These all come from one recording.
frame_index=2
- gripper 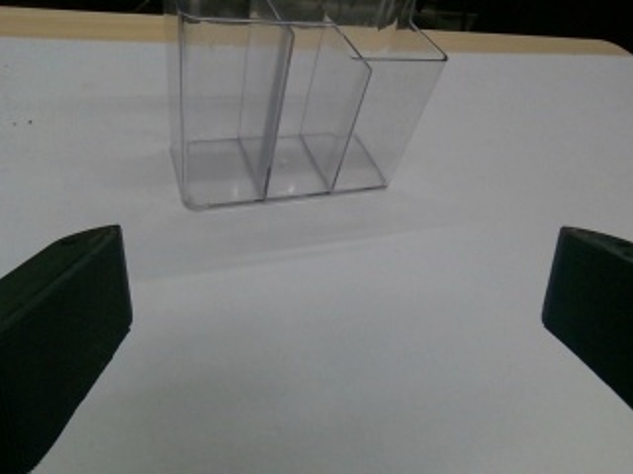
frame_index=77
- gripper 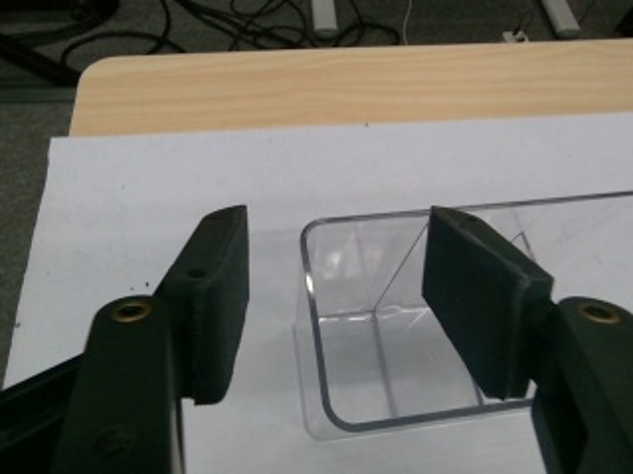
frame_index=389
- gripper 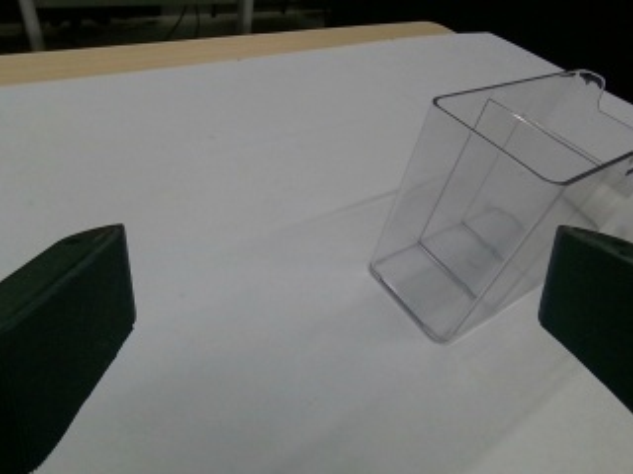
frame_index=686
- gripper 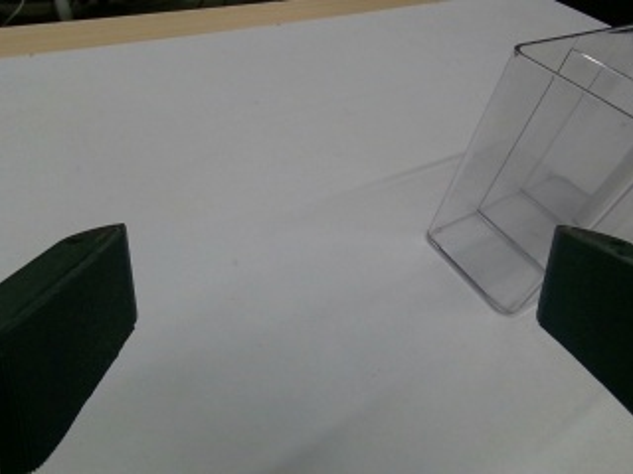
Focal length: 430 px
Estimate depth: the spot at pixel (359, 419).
158 mm, roughly.
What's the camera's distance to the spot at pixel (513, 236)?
I'd estimate 182 mm.
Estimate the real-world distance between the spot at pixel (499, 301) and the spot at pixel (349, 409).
The distance is about 90 mm.
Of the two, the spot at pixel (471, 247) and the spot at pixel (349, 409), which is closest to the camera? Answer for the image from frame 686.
That's the spot at pixel (349, 409).
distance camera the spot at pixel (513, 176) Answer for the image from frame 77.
That's 269 mm.
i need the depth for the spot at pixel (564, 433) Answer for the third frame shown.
About 192 mm from the camera.
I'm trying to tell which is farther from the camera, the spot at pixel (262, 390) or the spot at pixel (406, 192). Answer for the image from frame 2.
The more distant is the spot at pixel (406, 192).
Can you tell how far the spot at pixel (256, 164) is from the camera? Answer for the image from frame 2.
That's 217 mm.
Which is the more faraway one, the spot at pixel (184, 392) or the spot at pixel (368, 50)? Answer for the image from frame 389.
the spot at pixel (368, 50)
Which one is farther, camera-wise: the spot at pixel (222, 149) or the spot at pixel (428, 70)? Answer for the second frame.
I think the spot at pixel (428, 70).
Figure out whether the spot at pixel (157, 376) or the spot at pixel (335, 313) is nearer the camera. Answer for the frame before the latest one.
The spot at pixel (157, 376), by the look of it.
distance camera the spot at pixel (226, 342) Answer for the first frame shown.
About 178 mm.
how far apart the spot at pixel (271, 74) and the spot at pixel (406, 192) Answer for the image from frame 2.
120 mm or so.
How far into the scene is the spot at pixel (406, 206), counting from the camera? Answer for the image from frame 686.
241 mm.
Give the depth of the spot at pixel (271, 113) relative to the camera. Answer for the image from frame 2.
Roughly 195 mm from the viewpoint.
